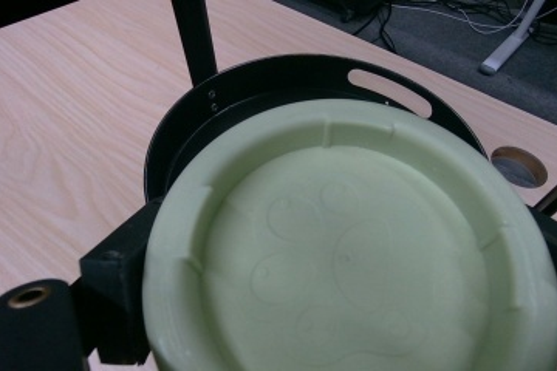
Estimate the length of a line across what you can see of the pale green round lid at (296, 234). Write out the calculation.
Actual size ≈ 8.1 cm
Endpoints: (152, 234), (540, 234)
Size in the image = 540 - 152 = 388 px
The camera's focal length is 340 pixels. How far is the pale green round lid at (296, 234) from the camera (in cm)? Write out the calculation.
Distance from the camera = focal length * actual size / size in the image = 340 * 8.1 / 388 = 7.1 cm
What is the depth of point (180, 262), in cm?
6.7
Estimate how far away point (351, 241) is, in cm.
7.8
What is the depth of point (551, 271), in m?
0.067
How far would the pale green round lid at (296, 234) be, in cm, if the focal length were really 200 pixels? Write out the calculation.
Distance from the camera = focal length * actual size / size in the image = 200 * 8.1 / 388 = 4.2 cm
